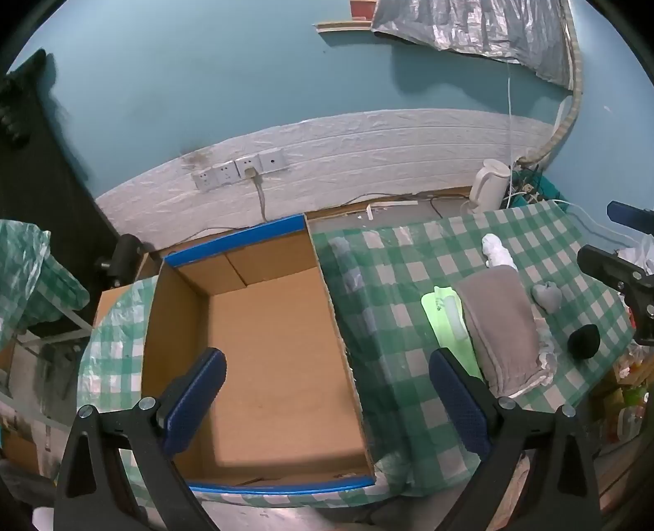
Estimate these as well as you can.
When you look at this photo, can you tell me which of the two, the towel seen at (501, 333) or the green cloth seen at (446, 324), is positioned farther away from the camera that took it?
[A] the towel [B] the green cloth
B
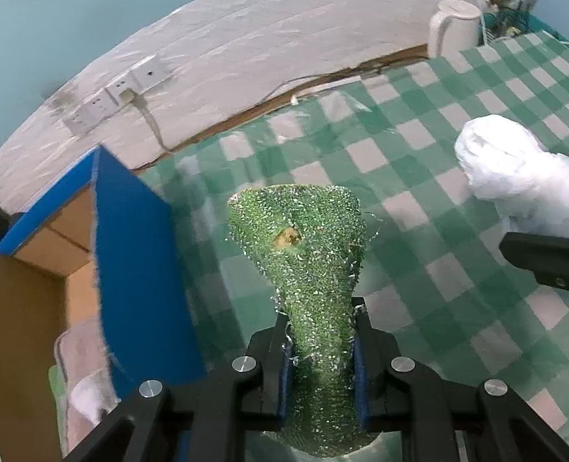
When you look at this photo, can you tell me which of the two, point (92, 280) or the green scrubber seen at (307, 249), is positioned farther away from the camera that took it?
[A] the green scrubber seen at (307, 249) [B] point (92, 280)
B
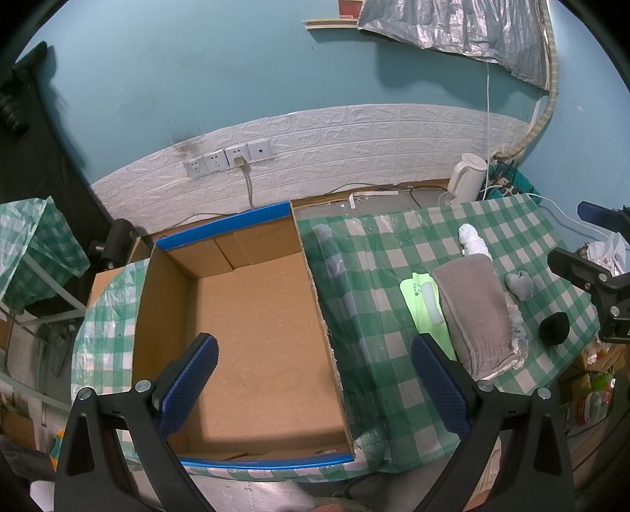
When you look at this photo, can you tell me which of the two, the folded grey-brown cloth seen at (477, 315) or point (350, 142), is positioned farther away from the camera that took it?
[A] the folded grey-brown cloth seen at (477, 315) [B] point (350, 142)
B
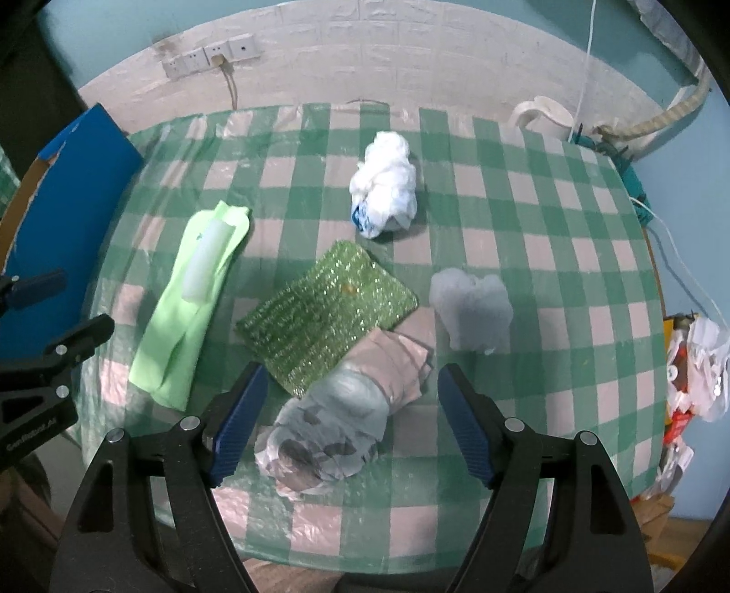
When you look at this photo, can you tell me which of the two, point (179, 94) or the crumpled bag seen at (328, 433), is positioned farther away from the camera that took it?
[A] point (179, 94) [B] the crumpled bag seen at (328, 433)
A
